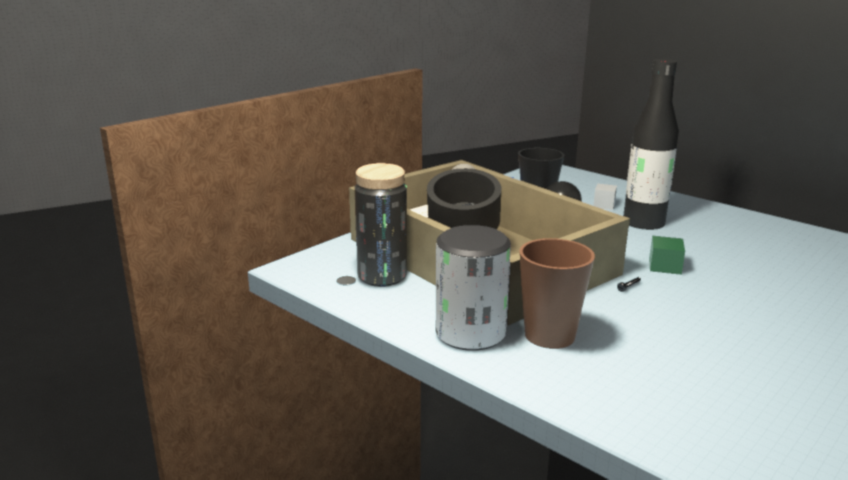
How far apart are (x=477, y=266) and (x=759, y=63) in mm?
752

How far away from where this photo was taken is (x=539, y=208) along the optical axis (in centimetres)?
97.3

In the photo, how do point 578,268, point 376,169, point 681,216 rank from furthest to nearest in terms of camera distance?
point 681,216, point 376,169, point 578,268

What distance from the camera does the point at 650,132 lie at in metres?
0.992

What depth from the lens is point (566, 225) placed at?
37.13 inches

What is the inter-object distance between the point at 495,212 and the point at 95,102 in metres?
3.319

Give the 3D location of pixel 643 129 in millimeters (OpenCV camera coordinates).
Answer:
(298, -150, 998)

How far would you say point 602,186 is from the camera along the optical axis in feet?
3.689

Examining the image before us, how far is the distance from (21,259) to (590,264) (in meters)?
3.094

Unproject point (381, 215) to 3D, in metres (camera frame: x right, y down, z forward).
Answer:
(-0.048, -0.028, 0.831)

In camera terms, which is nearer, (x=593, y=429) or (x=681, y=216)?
(x=593, y=429)

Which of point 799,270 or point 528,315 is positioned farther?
point 799,270

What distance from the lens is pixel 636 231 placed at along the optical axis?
1.037 metres

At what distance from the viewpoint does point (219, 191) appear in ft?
3.981

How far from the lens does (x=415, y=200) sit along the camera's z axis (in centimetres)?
104.0

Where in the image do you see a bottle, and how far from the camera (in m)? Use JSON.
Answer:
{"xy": [653, 152], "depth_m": 0.999}

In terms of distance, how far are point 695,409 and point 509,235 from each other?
1.345ft

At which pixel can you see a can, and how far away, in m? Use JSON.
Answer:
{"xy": [472, 287], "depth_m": 0.711}

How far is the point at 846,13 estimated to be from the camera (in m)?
1.082
